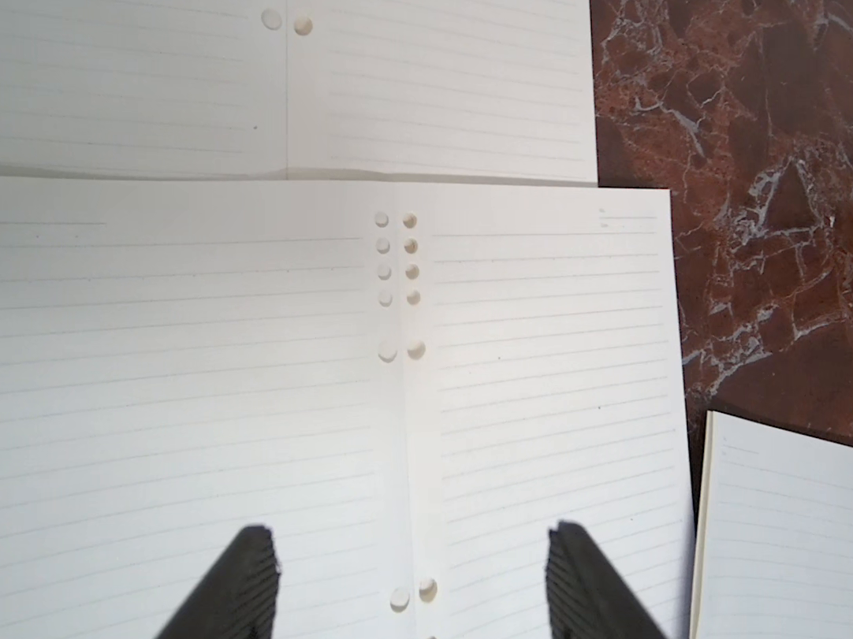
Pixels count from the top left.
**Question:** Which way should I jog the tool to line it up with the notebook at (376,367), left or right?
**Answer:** left

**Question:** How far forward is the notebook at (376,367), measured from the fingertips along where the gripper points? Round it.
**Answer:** 11 cm

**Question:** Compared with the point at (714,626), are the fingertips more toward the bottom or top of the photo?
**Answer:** top

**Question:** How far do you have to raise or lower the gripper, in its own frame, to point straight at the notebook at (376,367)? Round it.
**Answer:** down by 4 cm

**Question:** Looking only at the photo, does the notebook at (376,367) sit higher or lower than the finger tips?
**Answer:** higher

